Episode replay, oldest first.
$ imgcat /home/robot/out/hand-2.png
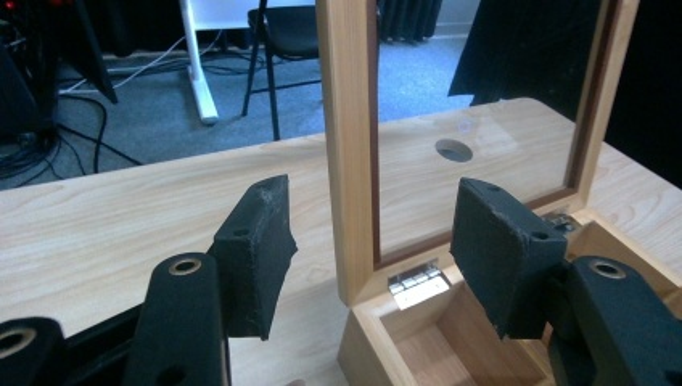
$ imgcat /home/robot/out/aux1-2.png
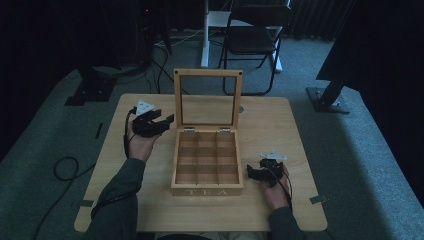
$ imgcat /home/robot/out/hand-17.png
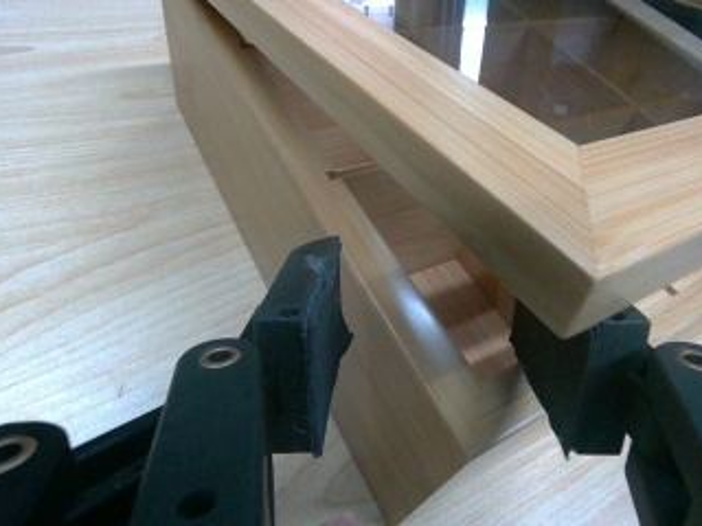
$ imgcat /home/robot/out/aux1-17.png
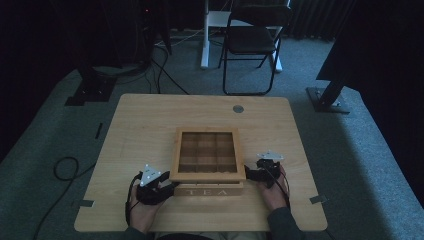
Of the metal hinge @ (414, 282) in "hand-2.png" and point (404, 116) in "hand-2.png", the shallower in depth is point (404, 116) in "hand-2.png".
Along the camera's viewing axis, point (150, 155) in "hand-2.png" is 127 cm out.
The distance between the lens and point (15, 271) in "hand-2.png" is 27 cm.
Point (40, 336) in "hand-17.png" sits 17 cm from the camera.
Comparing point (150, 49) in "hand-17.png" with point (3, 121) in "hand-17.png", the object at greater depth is point (150, 49) in "hand-17.png".
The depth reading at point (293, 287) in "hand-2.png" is 29 cm.
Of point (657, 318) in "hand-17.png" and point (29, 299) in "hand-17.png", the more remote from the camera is point (29, 299) in "hand-17.png".
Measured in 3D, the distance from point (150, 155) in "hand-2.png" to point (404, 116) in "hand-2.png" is 132 cm.
